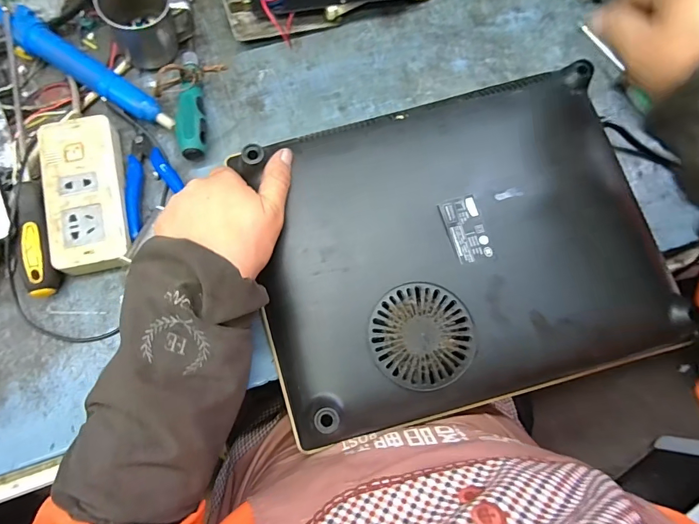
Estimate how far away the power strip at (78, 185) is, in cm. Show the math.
Endpoints: (77, 117), (95, 272)
Actual size ≈ 15.3 cm
Size in the image = √((95 − 77)² + (272 − 117)²) = 156 px
Focal length ≈ 410 px
Distance = focal length × actual size ÷ size in the image = 410 × 15.3 ÷ 156 = 40.2 cm
